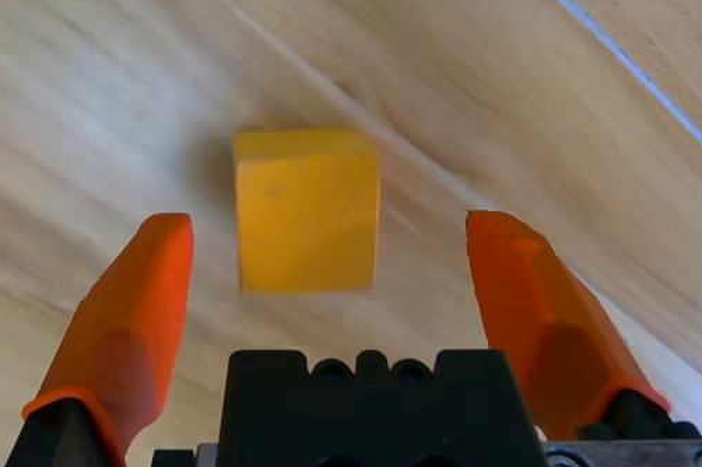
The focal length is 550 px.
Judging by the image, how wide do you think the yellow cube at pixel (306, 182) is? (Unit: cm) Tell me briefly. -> Something like 3.7 cm.
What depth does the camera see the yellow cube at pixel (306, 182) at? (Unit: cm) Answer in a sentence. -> The yellow cube at pixel (306, 182) sits about 14.4 cm away.
